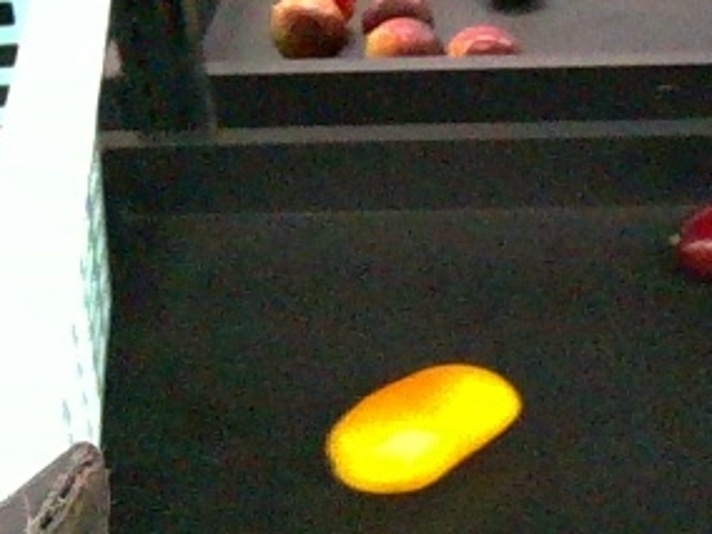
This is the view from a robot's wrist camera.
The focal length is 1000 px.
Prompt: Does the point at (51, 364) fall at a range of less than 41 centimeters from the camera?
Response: yep

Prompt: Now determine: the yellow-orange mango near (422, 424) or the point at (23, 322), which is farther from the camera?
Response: the yellow-orange mango near (422, 424)

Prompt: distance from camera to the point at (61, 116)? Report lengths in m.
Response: 0.214 meters

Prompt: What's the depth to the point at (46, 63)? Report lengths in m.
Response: 0.226 meters

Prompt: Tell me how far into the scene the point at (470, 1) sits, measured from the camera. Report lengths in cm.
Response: 112.5 centimeters

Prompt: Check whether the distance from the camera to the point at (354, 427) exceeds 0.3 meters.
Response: yep

